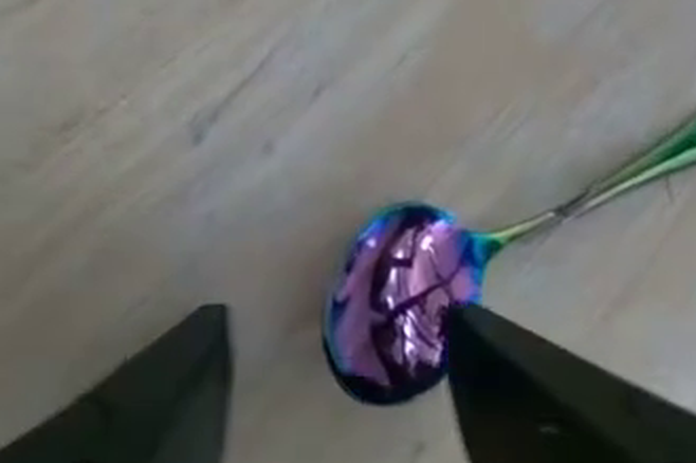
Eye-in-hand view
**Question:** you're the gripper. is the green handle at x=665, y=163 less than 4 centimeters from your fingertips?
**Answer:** no

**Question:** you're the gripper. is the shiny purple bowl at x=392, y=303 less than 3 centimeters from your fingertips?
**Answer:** yes

